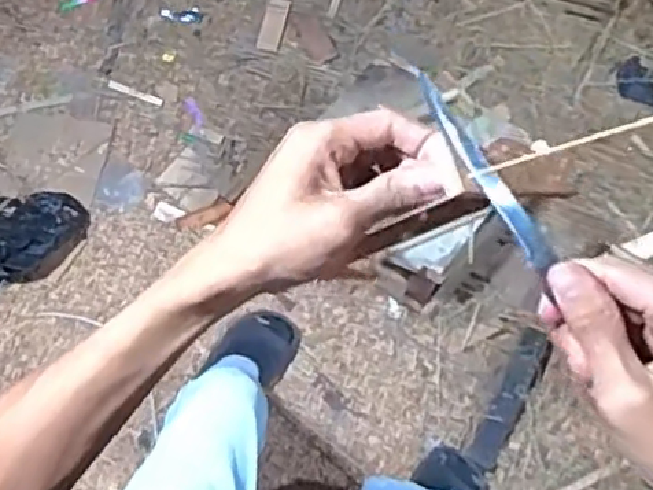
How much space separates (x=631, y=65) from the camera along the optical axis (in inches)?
61.74

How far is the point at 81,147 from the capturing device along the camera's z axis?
1396 mm

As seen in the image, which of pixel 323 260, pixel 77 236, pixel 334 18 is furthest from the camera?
pixel 334 18

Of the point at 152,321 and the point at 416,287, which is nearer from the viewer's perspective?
the point at 152,321

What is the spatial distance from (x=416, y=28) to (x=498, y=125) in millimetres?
353

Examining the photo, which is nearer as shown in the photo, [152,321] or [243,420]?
[152,321]

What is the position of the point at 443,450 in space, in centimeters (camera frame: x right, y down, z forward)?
(16.3, 30.9, 130.2)

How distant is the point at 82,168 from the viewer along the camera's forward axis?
1379 mm

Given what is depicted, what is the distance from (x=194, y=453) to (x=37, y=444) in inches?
14.04

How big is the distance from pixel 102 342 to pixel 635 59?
1402 millimetres

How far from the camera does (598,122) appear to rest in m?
1.581

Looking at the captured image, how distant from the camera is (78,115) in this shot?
143.4 centimetres

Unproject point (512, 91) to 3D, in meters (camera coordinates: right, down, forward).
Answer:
(0.332, -0.293, 1.581)

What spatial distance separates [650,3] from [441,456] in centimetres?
91.1

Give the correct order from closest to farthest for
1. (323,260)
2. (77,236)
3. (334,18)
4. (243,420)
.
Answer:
(323,260), (243,420), (77,236), (334,18)

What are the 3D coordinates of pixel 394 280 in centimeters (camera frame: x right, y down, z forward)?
(10.1, 5.7, 138.7)

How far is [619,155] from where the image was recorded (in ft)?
5.011

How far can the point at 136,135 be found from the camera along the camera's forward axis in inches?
56.44

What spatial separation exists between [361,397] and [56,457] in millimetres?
969

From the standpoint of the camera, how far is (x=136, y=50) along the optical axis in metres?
1.501

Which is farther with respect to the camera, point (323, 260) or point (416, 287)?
point (416, 287)

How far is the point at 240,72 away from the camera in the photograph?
1535mm

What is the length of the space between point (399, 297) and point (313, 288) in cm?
14.2
